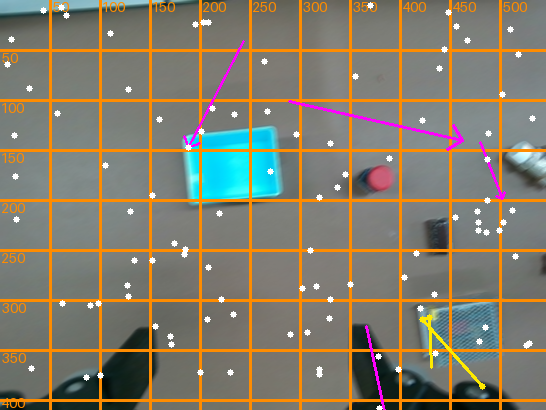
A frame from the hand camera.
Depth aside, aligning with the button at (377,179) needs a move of 166 millimeters right and 76 millimeters up.
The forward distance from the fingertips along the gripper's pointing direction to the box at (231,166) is 432 millimeters.
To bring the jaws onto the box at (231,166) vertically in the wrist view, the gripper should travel 99 millimeters up.
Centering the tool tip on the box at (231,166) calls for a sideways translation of 68 millimeters left.
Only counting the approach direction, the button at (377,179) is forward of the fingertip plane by 351 millimeters.
